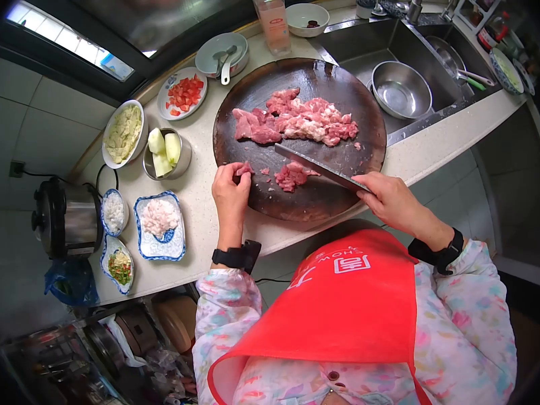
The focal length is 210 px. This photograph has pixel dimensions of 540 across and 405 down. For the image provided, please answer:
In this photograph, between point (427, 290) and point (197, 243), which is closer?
point (427, 290)

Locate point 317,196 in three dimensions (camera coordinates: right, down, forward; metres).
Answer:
(0.092, -0.011, 0.396)

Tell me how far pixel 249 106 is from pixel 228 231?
11.21 inches

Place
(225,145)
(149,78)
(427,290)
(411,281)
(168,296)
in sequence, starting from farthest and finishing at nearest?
(168,296) → (149,78) → (225,145) → (427,290) → (411,281)

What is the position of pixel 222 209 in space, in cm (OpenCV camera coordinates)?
(-8.4, 1.2, 36.3)

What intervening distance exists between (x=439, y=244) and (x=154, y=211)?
62.5cm

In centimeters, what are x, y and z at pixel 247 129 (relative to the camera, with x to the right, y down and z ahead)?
(-4.7, -15.3, 41.2)

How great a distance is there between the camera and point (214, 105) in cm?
50.4

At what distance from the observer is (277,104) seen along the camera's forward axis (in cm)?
40.8

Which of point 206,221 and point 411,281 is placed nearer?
point 411,281

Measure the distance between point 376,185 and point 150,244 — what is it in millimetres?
575

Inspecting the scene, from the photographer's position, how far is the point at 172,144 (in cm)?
46.8

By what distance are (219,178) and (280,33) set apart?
1.255 feet

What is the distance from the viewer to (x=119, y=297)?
57.8 cm

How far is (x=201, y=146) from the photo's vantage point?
19.94 inches

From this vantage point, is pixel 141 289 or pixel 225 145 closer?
pixel 225 145

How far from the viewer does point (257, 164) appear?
423 millimetres

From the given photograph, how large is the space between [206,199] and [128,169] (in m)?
0.336

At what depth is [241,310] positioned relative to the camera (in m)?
0.322

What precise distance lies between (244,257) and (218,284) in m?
0.067

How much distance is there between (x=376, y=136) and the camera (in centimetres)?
37.9

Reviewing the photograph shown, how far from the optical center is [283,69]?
42.5 centimetres

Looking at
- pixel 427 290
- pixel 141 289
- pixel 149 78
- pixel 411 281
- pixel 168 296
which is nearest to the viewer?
pixel 411 281
